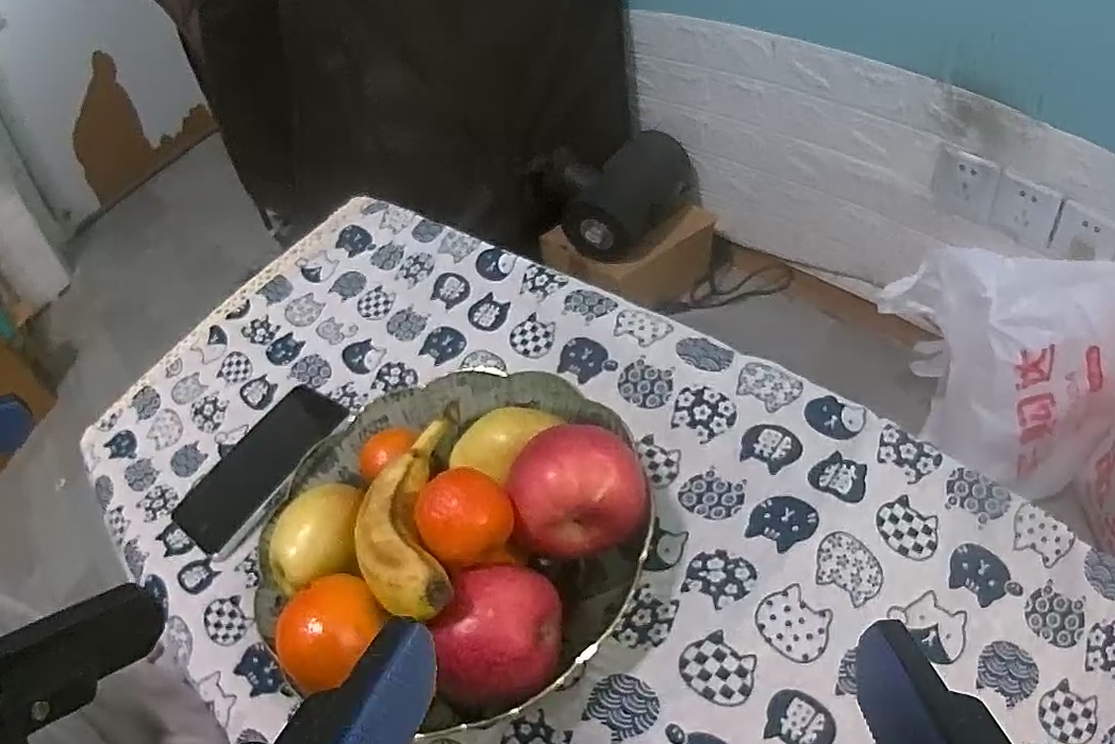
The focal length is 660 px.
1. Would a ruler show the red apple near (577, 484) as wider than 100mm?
no
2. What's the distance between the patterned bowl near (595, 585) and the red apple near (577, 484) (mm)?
60mm
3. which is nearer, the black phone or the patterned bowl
the patterned bowl
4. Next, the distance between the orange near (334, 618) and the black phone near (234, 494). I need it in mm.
210mm
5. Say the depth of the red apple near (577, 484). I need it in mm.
314mm
